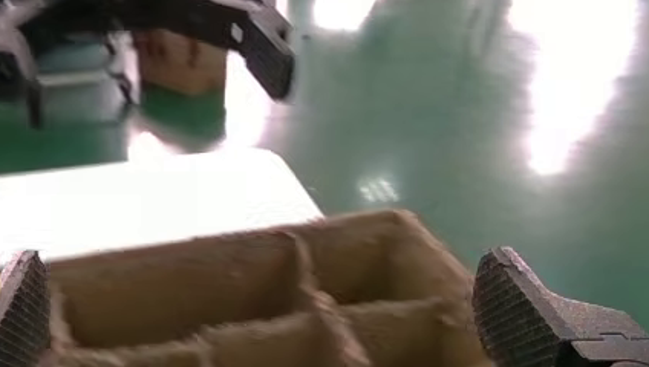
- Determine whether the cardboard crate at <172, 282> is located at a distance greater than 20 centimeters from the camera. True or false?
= True.
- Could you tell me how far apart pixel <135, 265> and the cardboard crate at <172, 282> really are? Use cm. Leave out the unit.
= 3.4
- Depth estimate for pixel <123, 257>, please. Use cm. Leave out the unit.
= 48.6
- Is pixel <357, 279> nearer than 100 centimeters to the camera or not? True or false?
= True.
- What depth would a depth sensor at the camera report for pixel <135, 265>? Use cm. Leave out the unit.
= 49.1
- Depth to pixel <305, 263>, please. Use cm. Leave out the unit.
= 51.6
